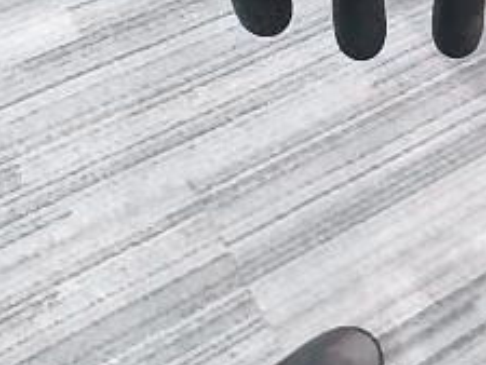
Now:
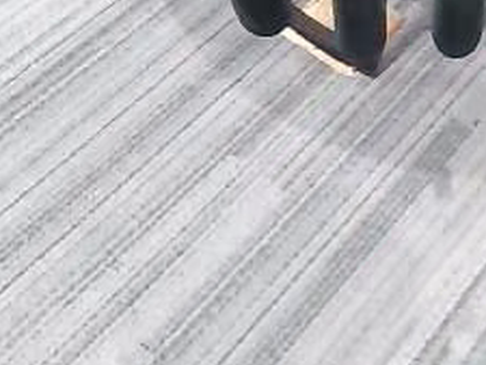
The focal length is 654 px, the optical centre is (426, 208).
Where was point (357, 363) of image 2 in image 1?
[382, 283]
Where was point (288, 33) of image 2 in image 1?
out of view
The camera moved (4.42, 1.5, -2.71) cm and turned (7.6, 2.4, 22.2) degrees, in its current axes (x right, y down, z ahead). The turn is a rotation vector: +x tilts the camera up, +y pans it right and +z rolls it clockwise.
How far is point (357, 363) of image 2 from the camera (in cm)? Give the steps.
In image 1: (382, 283)
Lens distortion: small
With the camera's turn undone = (382, 283) rotated by (-7.6, -2.4, -22.2) degrees = (403, 388)
Shift in x = 403 - 357 = 46 px
Pixels from centre = 403 - 426 = -23 px
Depth = (focal length · move right - pixels from centre · move ahead) / shift = (654 · 4.42 - (-23) · (-2.71)) / 46 = (2890.68 - 62.33) / 46 = 2828.35 / 46 = 61.5 cm
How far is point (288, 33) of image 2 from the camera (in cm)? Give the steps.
In image 1: out of view, so can't triangulate
Depth ≈ 75.7 cm
